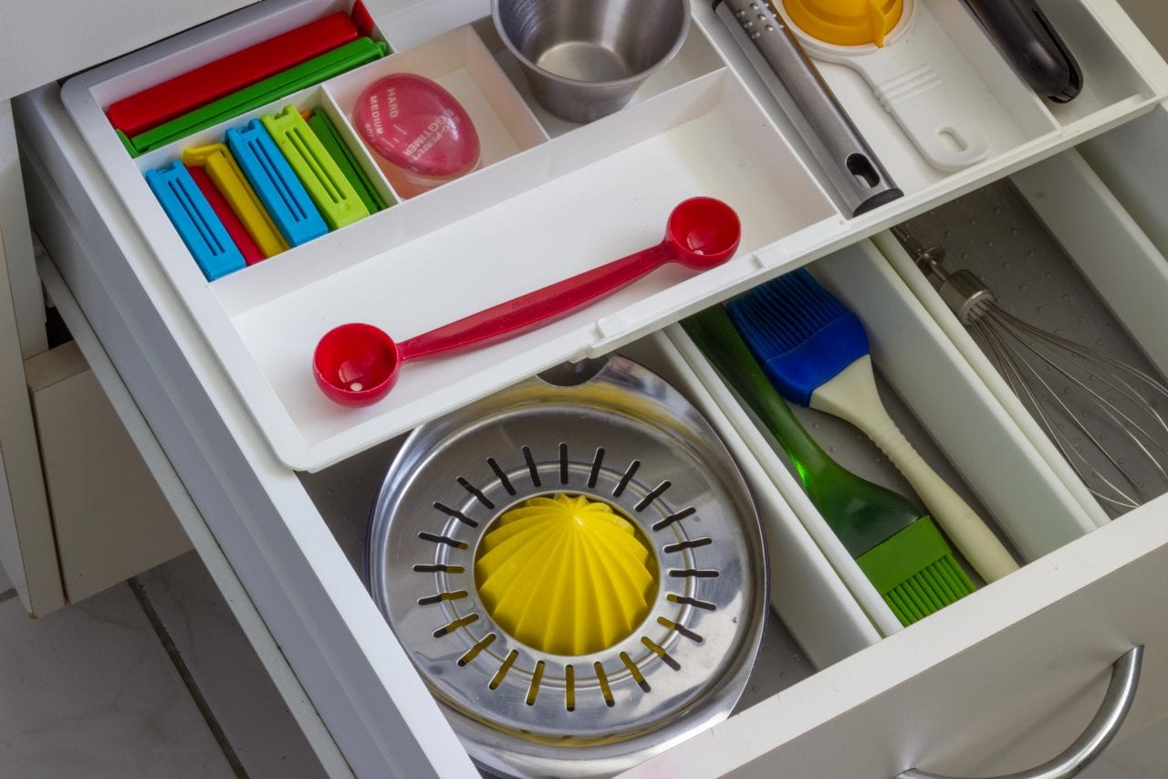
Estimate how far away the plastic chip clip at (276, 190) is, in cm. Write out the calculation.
Edge pixels: (240, 127), (311, 240)
True size parallel to the image plane ≈ 5.5 cm
Apparent size = √((311 − 240)² + (240 − 127)²) = 133 px
Focal length ≈ 2650 px
Depth = focal length × true size ÷ apparent size = 2650 × 5.5 ÷ 133 = 109.6 cm
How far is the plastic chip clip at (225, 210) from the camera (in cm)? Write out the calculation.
Edge pixels: (196, 167), (256, 262)
True size parallel to the image plane ≈ 4.6 cm
Apparent size = √((256 − 196)² + (262 − 167)²) = 112 px
Depth = focal length × true size ÷ apparent size = 2650 × 4.6 ÷ 112 = 108.8 cm
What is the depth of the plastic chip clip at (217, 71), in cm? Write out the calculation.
Edge pixels: (110, 124), (354, 21)
True size parallel to the image plane ≈ 10.9 cm
Apparent size = √((354 − 110)² + (124 − 21)²) = 265 px
Depth = focal length × true size ÷ apparent size = 2650 × 10.9 ÷ 265 = 109.0 cm
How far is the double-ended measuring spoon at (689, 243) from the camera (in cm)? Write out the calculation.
Edge pixels: (315, 380), (741, 224)
True size parallel to the image plane ≈ 18.4 cm
Apparent size = √((741 − 315)² + (380 − 224)²) = 454 px
Depth = focal length × true size ÷ apparent size = 2650 × 18.4 ÷ 454 = 107.4 cm
